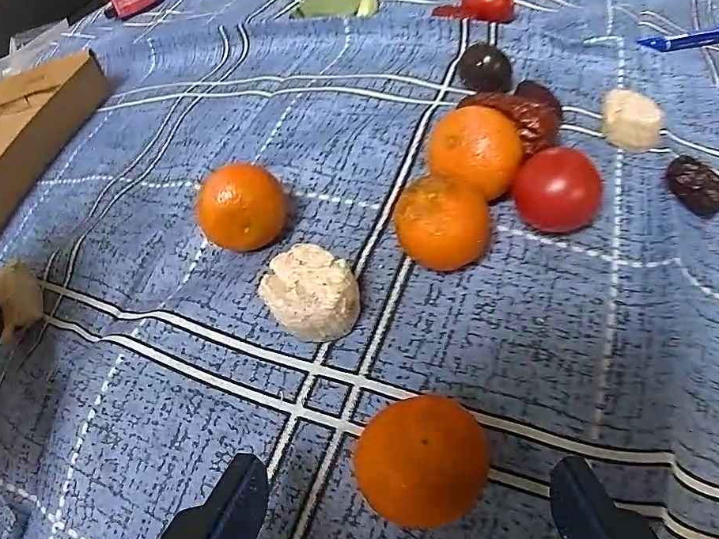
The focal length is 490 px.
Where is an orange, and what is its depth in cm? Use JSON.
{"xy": [421, 461], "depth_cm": 10.9}
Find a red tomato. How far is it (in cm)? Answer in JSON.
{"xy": [557, 189], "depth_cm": 15.0}
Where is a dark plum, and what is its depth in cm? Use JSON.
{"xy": [485, 68], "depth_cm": 20.2}
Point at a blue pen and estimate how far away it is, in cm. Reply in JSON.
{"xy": [694, 40], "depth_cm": 23.0}
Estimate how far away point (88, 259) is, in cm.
18.8
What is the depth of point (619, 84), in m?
0.21
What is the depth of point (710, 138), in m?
0.19
